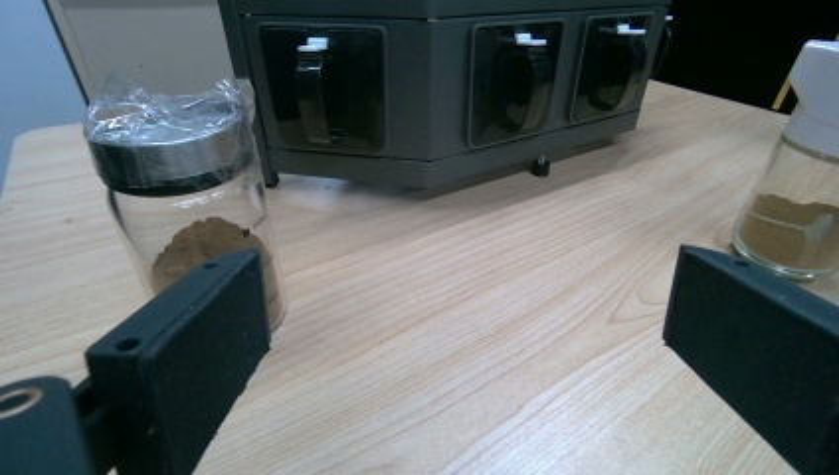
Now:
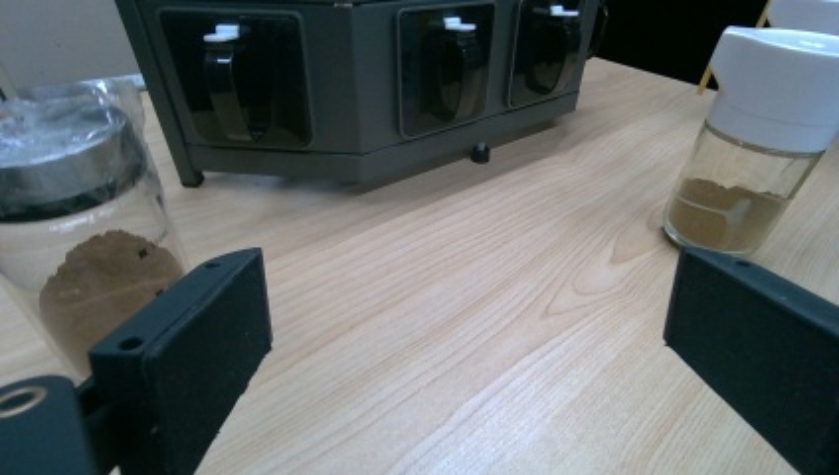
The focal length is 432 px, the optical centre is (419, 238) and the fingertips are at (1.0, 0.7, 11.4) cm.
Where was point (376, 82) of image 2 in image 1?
[449, 92]
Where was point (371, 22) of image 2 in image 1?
[448, 36]
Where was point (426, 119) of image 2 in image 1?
[492, 130]
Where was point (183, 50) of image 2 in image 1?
[276, 60]
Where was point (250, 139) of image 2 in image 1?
[328, 142]
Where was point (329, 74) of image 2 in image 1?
[405, 84]
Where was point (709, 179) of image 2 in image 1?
[783, 196]
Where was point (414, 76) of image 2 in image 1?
[484, 88]
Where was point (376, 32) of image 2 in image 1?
[453, 46]
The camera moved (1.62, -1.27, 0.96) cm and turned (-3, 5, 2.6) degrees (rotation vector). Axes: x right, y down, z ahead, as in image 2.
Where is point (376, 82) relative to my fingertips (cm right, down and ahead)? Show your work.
Match in image 1: (449, 92)
Lens distortion: small
Corrected for the turn = (449, 92) rotated by (3, -5, -2.6) degrees = (404, 66)
Disparity in x = 404 - 376 = 28 px
Pixels from centre = 404 - 419 = -15 px
Depth = (focal length * move right - pixels from centre * move ahead) / disparity = (432 * 1.62 - (-15) * 0.96) / 28 = (699.84 - (-14.4)) / 28 = 714.24 / 28 = 25.5 cm
Right of the camera = (x - centre x) * depth / focal length = (376 - 419) * 25.5 / 432 = -2.5 cm
Down from the camera = (y - centre y) * depth / focal length = (82 - 238) * 25.5 / 432 = -9.2 cm
Offset = (right, down, depth) - fingertips = (-2.5, -9.2, 25.5) - (1.0, 0.7, 11.4) = (-3.5, -9.9, 14.1) cm
Between the fingers? no
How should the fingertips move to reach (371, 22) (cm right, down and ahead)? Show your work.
Match in image 1: (448, 36)
Lens distortion: small
Corrected for the turn = (448, 36) rotated by (3, -5, -2.6) degrees = (401, 8)
Disparity in x = 401 - 371 = 30 px
Pixels from centre = 401 - 419 = -18 px
Depth = (focal length * move right - pixels from centre * move ahead) / disparity = (432 * 1.62 - (-18) * 0.96) / 30 = (699.84 - (-17.28)) / 30 = 717.12 / 30 = 23.9 cm
Right of the camera = (x - centre x) * depth / focal length = (371 - 419) * 23.9 / 432 = -2.7 cm
Down from the camera = (y - centre y) * depth / focal length = (22 - 238) * 23.9 / 432 = -11.9 cm
Offset = (right, down, depth) - fingertips = (-2.7, -11.9, 23.9) - (1.0, 0.7, 11.4) = (-3.7, -12.6, 12.5) cm
Between the fingers? no
